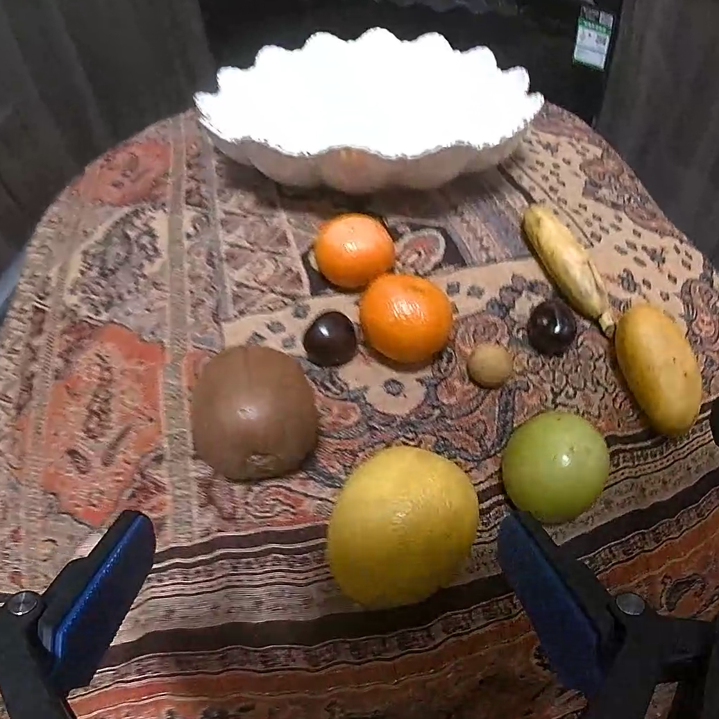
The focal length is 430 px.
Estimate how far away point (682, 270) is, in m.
0.23
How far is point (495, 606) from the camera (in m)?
0.16
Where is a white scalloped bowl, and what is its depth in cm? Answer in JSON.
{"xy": [375, 112], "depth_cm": 35.1}
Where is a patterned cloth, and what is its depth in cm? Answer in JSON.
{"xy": [244, 694], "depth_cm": 15.0}
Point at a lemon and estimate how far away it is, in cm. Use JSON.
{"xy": [402, 528], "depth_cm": 13.7}
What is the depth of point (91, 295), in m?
0.28
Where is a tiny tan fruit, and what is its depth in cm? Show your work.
Pixel: (491, 362)
Endpoints: (490, 344), (490, 388)
Span in pixels = 388 - 344 = 44 px
Physical span: about 2.2 cm
Distance = focal length * physical span / span in pixels = 430 * 2.2 / 44 = 21.5 cm
